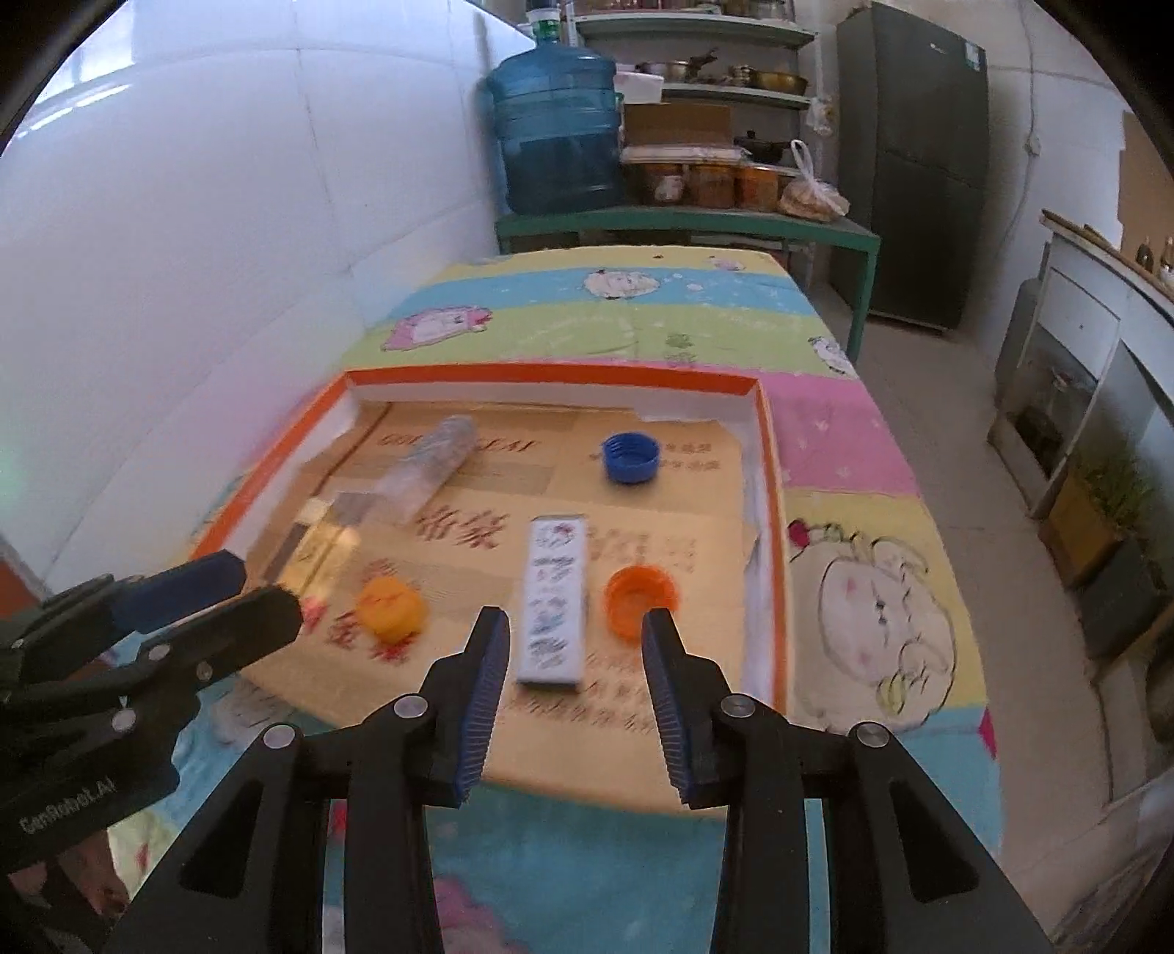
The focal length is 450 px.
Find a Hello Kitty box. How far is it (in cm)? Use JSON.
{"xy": [555, 599], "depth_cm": 17.9}
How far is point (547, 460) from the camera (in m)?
0.25
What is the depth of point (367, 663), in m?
0.18
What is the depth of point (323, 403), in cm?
29.0
